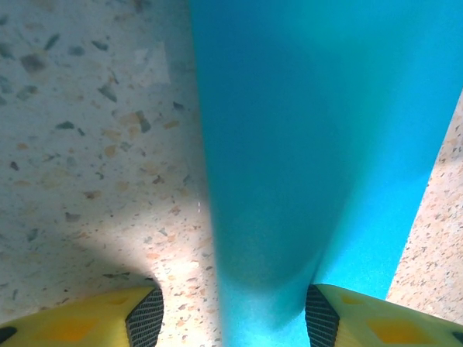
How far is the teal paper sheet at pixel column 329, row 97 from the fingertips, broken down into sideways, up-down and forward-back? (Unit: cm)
2.4 to the right, 5.8 up, 1.0 forward
